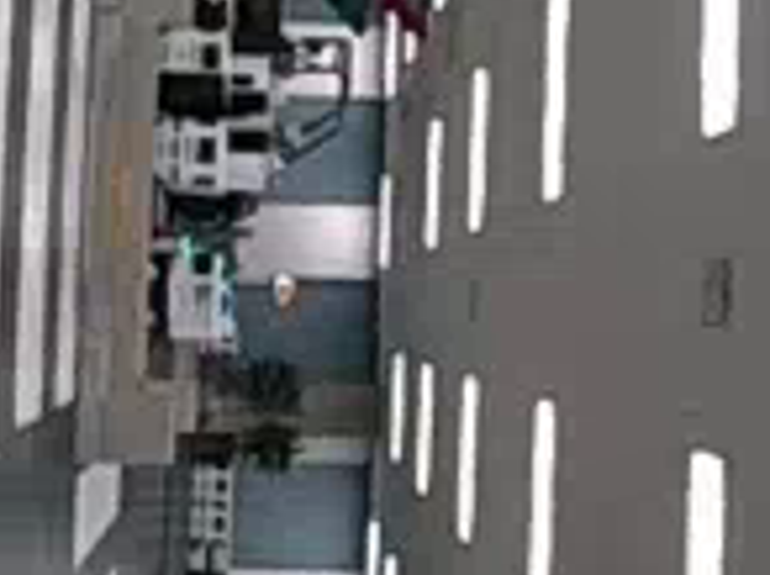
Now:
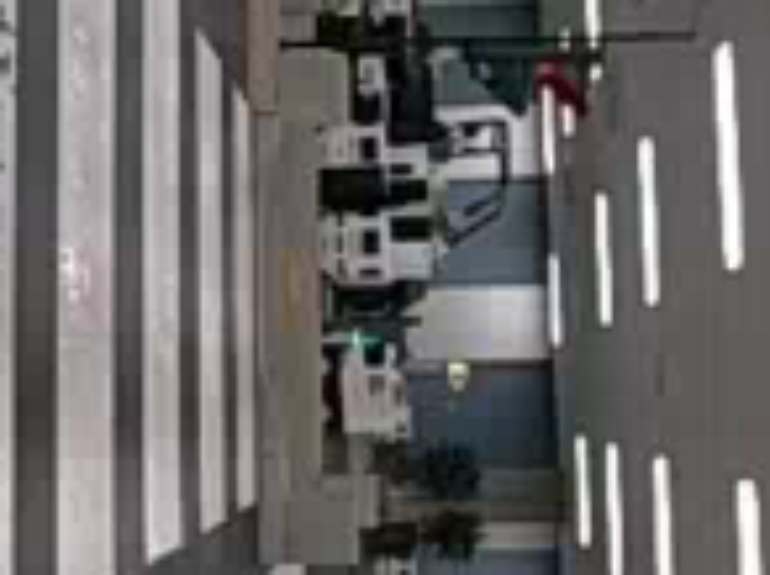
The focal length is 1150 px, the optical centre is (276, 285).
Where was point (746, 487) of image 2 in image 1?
[544, 407]
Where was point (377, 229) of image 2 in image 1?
[213, 138]
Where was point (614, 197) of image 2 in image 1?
[447, 125]
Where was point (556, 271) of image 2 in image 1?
[388, 193]
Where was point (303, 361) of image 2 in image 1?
[130, 264]
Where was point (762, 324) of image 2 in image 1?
[572, 255]
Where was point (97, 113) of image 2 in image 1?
out of view
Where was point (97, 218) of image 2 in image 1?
out of view
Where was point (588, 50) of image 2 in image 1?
out of view
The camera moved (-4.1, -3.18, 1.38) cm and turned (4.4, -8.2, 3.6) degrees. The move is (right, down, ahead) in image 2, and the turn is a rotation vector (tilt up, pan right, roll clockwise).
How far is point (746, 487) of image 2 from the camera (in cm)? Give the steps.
Match in image 1: (544, 407)
Lens distortion: small
Corrected for the turn = (544, 407) rotated by (-4.4, 8.2, -3.6) degrees = (739, 482)
Parallax in x = 739 − 746 = -7 px, too small to triangulate
Depth ≈ 620.5 cm
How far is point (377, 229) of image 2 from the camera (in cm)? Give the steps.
Match in image 1: (213, 138)
Lens distortion: small
Corrected for the turn = (213, 138) rotated by (-4.4, 8.2, -3.6) degrees = (371, 226)
Parallax in x = 371 − 377 = -6 px, too small to triangulate
Depth ≈ 939.0 cm
